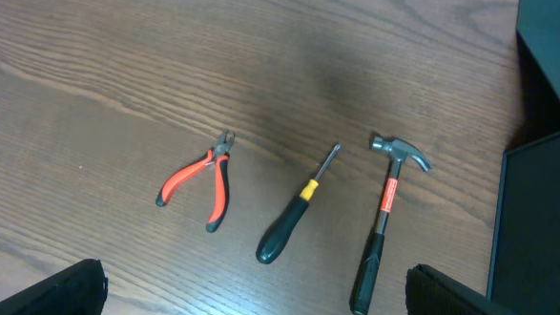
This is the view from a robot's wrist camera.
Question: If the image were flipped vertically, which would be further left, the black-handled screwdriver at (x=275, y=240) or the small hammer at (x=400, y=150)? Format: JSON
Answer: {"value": "the black-handled screwdriver"}

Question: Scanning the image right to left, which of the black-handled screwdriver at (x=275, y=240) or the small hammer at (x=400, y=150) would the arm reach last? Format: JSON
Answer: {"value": "the black-handled screwdriver"}

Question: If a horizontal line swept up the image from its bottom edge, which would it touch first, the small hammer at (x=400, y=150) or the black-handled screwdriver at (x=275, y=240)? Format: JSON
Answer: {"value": "the black-handled screwdriver"}

